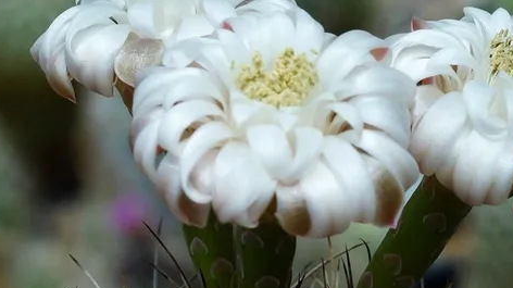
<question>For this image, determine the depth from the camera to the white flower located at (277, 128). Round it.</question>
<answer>27 cm</answer>
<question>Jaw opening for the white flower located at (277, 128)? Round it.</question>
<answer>4 cm</answer>
